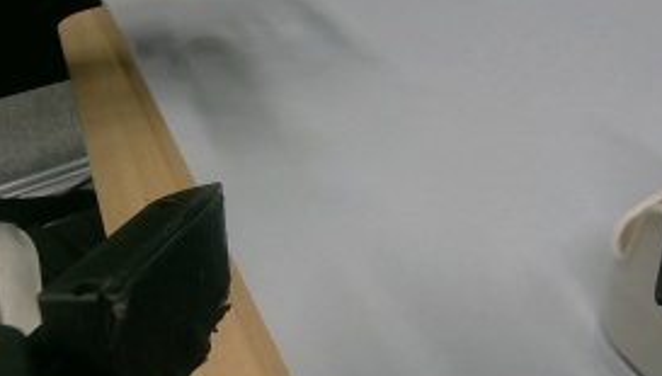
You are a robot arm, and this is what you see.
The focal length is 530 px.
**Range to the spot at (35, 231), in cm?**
38.7 centimeters

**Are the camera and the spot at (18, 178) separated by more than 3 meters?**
No

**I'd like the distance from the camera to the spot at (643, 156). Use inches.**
10.7 inches

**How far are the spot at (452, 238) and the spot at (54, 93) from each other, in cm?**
163.7 centimeters

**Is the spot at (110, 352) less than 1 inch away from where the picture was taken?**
No

